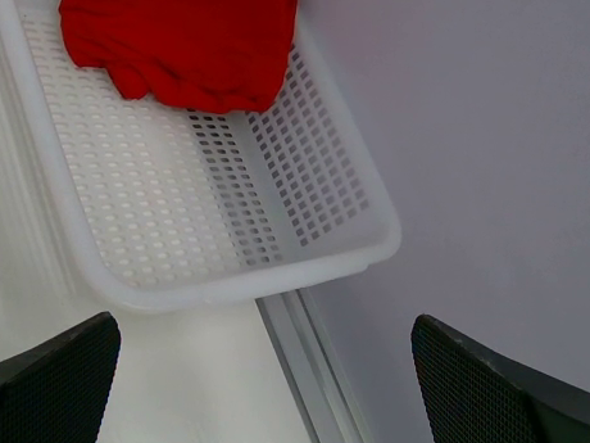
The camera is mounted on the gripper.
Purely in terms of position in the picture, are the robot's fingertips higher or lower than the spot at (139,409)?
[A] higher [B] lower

[A]

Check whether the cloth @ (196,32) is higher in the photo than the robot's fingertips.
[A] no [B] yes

[B]

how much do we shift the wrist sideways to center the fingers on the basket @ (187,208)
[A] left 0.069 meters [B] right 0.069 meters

[A]

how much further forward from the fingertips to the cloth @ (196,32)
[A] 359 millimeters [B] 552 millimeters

[A]

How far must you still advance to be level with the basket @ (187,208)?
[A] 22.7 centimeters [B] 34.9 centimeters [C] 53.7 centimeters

[A]

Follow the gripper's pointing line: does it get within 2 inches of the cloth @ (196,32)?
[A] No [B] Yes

[A]

